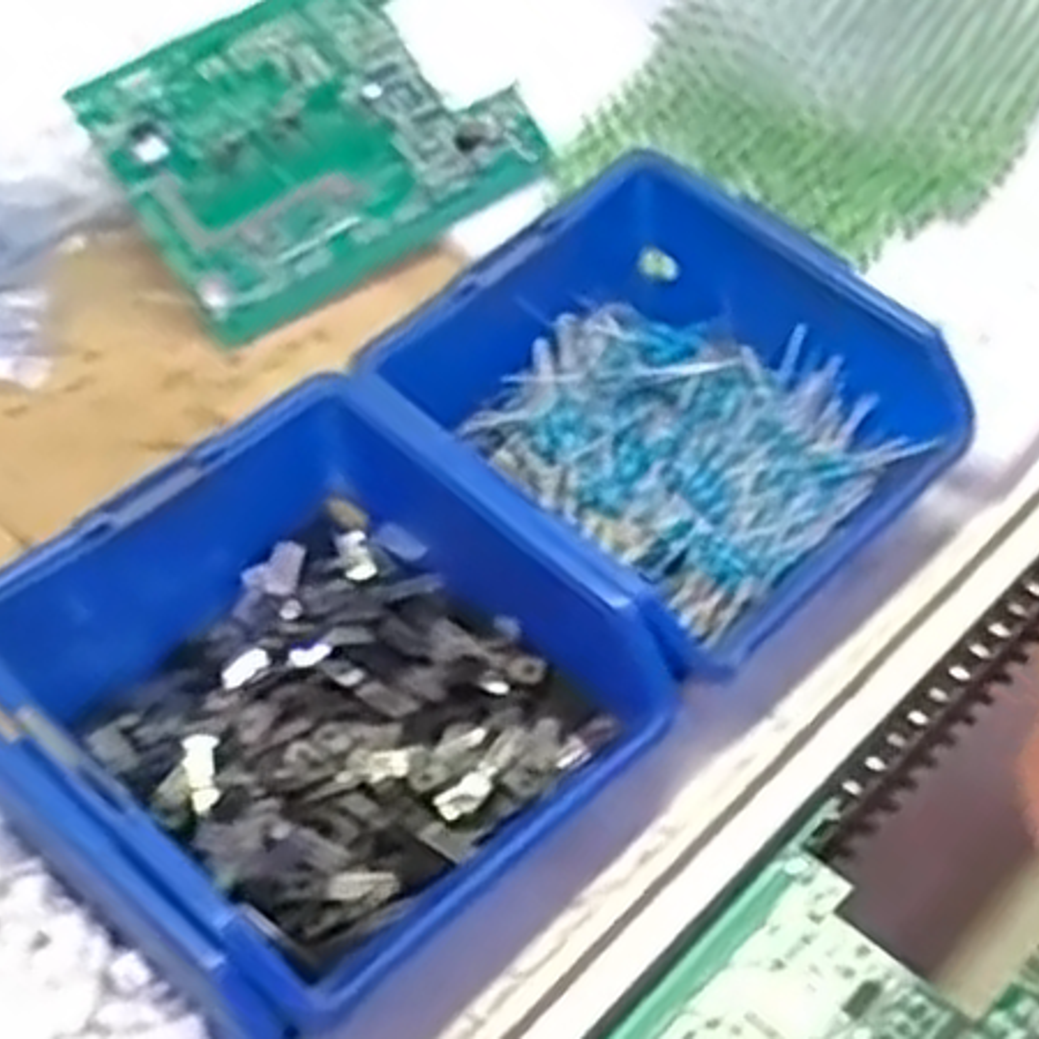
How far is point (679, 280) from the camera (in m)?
0.404
